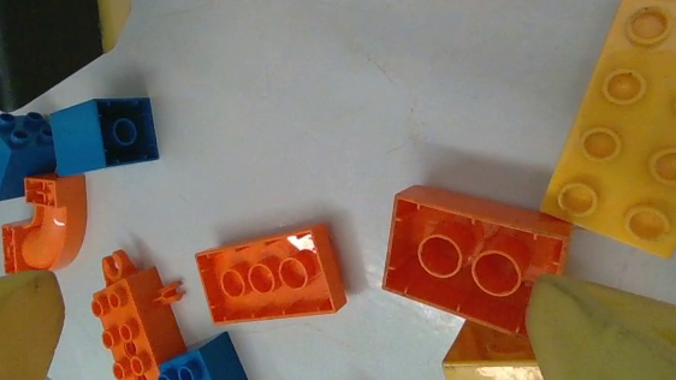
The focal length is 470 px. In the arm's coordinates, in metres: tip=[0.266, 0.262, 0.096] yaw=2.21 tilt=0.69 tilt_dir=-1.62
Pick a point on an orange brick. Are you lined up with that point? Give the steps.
Orange brick: at (474, 260)
Going straight down, the gripper lands at: (400, 228)
Offset right in the picture ≈ 0.021 m
Offset up in the picture ≈ -0.007 m
Picture right, in the arm's axes = (cos(yaw), sin(yaw)) = (cos(2.21), sin(2.21)) = (-0.597, 0.803)
Picture up, in the arm's axes = (-sin(yaw), cos(yaw)) = (-0.803, -0.597)
Move = offset right × picture right + offset up × picture up = 0.021 × (-0.597, 0.803) + (-0.007) × (-0.803, -0.597) = (-0.007, 0.021) m
New position = tip + move = (0.266, 0.262) + (-0.007, 0.021) = (0.259, 0.283) m
Distance to move = √((-0.007)² + 0.021²) = 0.022 m
Lined up (within 0.02 m)? 0.022 ≥ 0.02, so no
